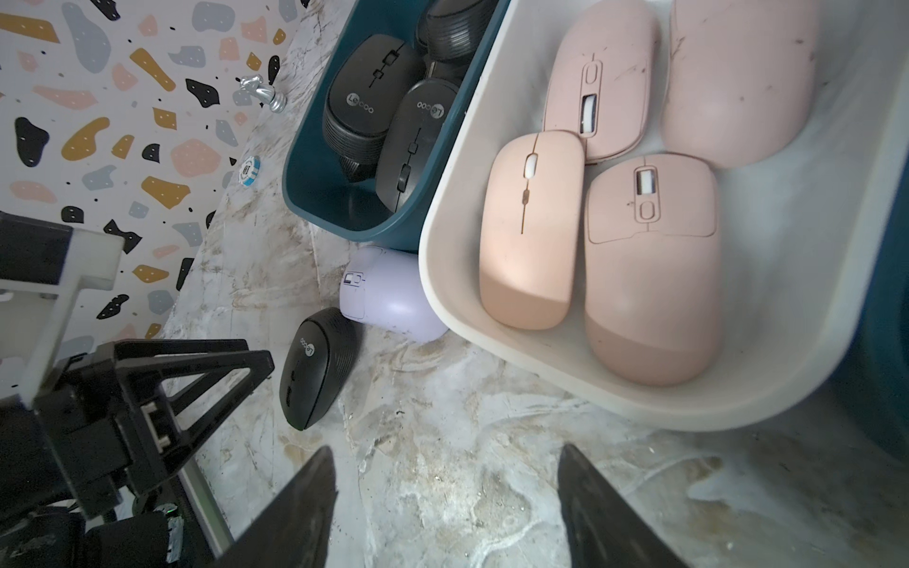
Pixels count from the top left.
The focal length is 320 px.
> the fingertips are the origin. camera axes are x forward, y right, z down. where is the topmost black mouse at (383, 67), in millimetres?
140, -47, -199
